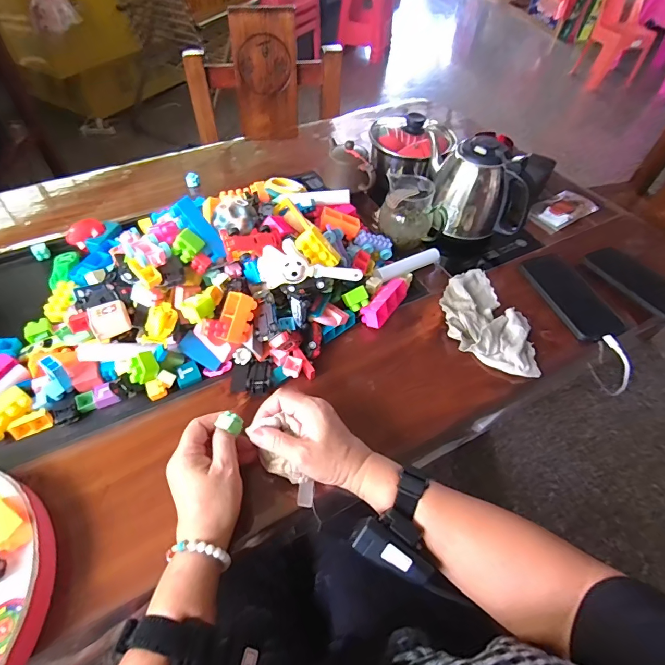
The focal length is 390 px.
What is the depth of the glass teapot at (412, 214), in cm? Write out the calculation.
Opposite edges: (409, 174), (409, 248)
Actual span: about 12.1 cm
Span in pixels = 248 - 174 = 74 px
Depth = focal length * actual span / span in pixels = 390 * 12.1 / 74 = 63.8 cm
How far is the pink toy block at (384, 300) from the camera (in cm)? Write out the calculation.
Opposite edges: (406, 278), (366, 325)
Actual span: about 9.2 cm
Span in pixels = sqrt((406 - 366)^2 + (325 - 278)^2) = 62 px
Depth = focal length * actual span / span in pixels = 390 * 9.2 / 62 = 57.9 cm
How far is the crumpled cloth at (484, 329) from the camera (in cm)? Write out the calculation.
Opposite edges: (449, 279), (539, 378)
Actual span: about 19.3 cm
Span in pixels = sqrt((539 - 449)^2 + (378 - 279)^2) = 134 px
Depth = focal length * actual span / span in pixels = 390 * 19.3 / 134 = 56.2 cm
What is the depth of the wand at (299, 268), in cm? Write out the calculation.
Opposite edges: (260, 279), (361, 270)
Actual span: about 13.1 cm
Span in pixels = sqrt((361 - 260)^2 + (279 - 270)^2) = 101 px
Depth = focal length * actual span / span in pixels = 390 * 13.1 / 101 = 50.6 cm
